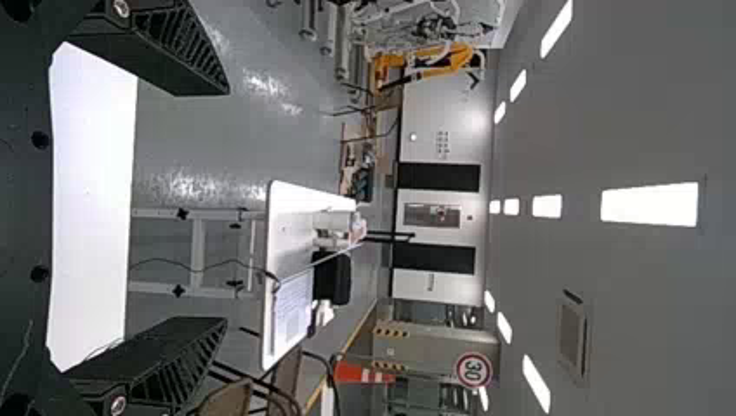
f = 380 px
What's the z-distance of the surface at <323, 344> from the camera in m? The photo places the surface at <323, 344> at a depth of 4.81 m.
If I'm looking through this camera, how far away is the surface at <639, 302> in m? Seen from the camera, the surface at <639, 302> lies at a depth of 2.75 m.
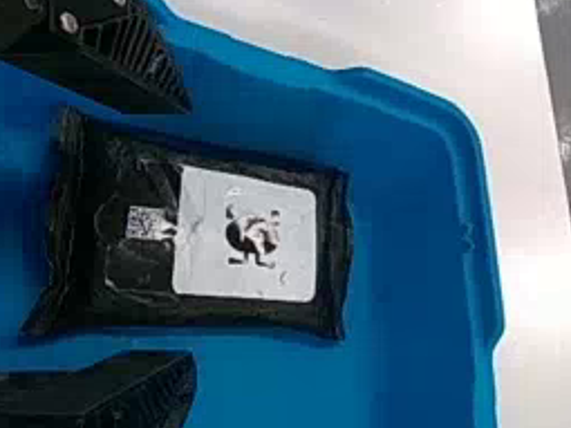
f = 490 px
What's the z-distance of the surface at <238, 332> from the camera in m? The photo places the surface at <238, 332> at a depth of 0.24 m.
If I'm looking through this camera, how far away is the surface at <350, 341> in m? Seen from the camera, the surface at <350, 341> lies at a depth of 0.26 m.
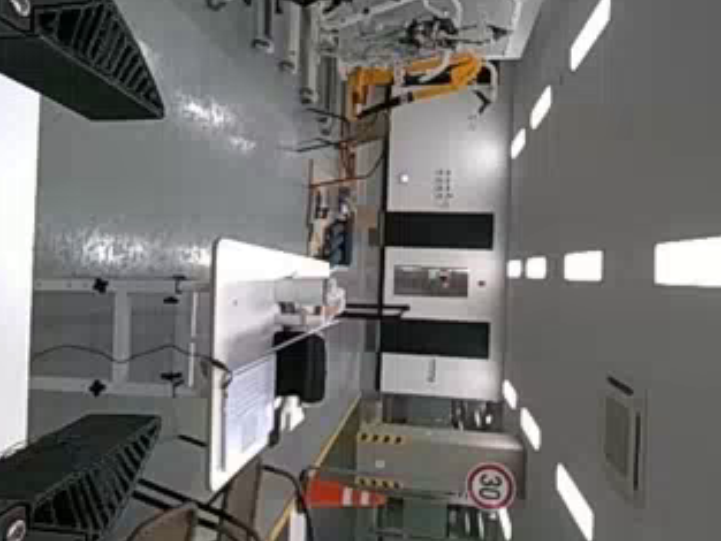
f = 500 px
What's the z-distance of the surface at <134, 247> from the camera in m? The photo places the surface at <134, 247> at a depth of 2.02 m.
If I'm looking through this camera, how far away is the surface at <653, 374> in m? Seen from the camera, the surface at <653, 374> lies at a depth of 3.51 m.
